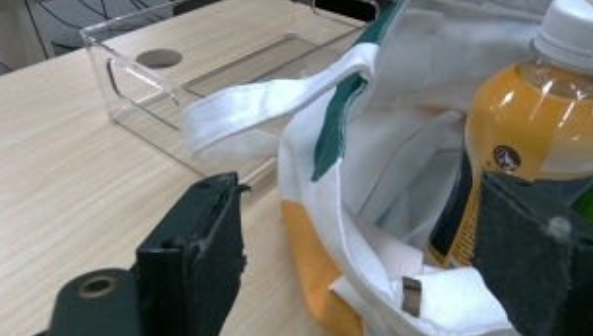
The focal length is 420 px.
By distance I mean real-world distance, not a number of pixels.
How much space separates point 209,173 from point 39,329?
0.467 feet

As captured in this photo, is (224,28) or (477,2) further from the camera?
(224,28)

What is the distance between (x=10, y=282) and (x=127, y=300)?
0.239m

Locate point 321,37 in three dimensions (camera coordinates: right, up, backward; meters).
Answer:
(0.033, 0.166, -0.538)

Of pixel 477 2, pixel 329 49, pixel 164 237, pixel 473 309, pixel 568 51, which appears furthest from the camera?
pixel 329 49

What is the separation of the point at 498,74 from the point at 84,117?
0.340m

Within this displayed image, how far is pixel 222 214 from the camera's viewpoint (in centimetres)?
8.2

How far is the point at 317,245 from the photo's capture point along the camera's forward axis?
0.204m

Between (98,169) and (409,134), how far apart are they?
0.243 metres

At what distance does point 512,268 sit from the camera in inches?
3.36

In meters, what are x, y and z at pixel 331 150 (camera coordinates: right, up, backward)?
(0.014, 0.007, -0.161)

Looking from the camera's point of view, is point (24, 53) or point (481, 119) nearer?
point (481, 119)

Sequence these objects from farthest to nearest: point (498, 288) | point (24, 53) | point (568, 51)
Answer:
1. point (24, 53)
2. point (568, 51)
3. point (498, 288)

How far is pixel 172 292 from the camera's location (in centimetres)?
6.7

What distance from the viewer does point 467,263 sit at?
20.5 centimetres

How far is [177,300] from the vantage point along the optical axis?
2.65 inches

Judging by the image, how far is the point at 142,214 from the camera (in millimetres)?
293

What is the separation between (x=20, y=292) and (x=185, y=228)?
8.91 inches

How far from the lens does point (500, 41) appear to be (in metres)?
0.304

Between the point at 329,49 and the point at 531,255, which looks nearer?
the point at 531,255

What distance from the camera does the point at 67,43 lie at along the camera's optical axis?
191.8 centimetres

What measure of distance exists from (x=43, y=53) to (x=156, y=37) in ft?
4.214

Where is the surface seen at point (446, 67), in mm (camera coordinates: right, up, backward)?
(115, 78, -316)
